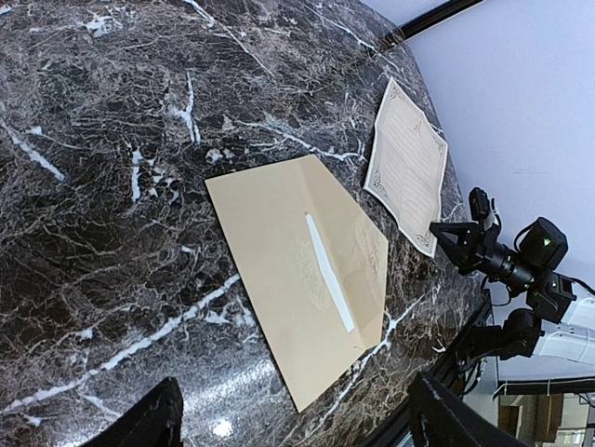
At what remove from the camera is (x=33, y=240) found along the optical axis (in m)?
0.154

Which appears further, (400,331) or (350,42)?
(350,42)

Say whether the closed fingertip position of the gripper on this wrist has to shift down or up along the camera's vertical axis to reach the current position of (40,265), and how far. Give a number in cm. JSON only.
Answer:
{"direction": "up", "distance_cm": 2.9}

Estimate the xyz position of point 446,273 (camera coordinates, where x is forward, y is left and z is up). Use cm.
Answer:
(51.6, -27.9, -8.6)

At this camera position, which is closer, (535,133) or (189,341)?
(189,341)

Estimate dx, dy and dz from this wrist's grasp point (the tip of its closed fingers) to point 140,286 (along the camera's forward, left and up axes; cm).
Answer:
(10.4, 10.3, 1.3)

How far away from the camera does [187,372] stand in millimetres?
203

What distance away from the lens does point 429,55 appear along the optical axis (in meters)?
0.722

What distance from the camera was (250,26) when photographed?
317 mm

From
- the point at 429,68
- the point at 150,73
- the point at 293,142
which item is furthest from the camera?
the point at 429,68

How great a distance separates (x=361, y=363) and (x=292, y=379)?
0.338ft

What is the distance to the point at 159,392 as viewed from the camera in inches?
3.06

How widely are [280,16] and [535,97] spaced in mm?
611

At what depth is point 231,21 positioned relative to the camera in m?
0.299

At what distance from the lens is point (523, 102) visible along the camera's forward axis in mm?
568

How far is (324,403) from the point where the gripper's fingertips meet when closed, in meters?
0.226

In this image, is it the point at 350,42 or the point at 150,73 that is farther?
the point at 350,42

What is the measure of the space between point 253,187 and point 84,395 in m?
0.209

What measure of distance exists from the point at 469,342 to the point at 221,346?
20.00 inches

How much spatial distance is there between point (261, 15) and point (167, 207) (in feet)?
0.899

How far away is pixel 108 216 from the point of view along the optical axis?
191 millimetres

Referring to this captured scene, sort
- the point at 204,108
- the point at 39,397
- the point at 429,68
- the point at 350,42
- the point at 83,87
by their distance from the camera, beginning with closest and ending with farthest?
the point at 39,397, the point at 83,87, the point at 204,108, the point at 350,42, the point at 429,68

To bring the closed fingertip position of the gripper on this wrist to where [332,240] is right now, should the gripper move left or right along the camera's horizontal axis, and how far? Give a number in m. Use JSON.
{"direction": "right", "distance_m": 0.041}

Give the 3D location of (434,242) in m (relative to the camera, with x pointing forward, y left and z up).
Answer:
(0.500, -0.244, -0.030)

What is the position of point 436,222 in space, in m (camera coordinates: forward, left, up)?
(0.522, -0.259, 0.004)

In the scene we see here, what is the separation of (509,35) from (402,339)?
740 millimetres

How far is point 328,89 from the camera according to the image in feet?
1.267
